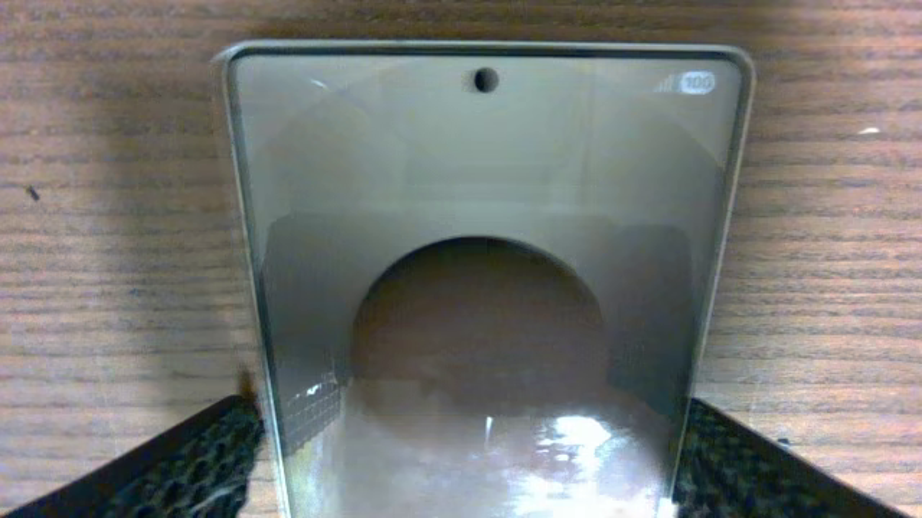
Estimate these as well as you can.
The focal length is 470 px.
### How far across, left or right, is the phone at (487, 182) from the jaws?
right by 0.5 centimetres

### How far does the hand have to reach forward to get level with the phone at (487, 182)?
0.8 centimetres

### wrist camera: gripper needs up or down to point at the phone at (487, 182)?
up

